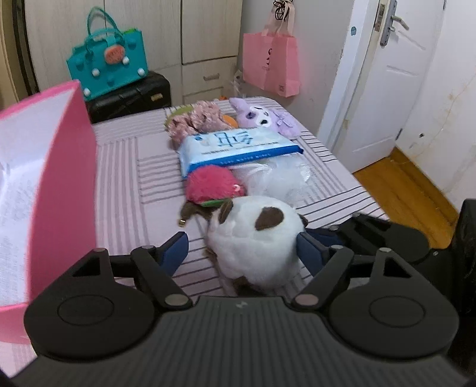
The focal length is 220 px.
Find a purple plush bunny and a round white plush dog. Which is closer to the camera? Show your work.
Purple plush bunny: pixel (255, 116), depth ≈ 31.3 cm
Round white plush dog: pixel (253, 233), depth ≈ 14.7 cm
Comparison: 14.7 < 31.3
Answer: round white plush dog
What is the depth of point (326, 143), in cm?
95.2
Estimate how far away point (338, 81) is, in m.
0.706
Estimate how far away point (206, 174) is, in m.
0.203
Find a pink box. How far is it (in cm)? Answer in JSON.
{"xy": [56, 149], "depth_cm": 14.0}
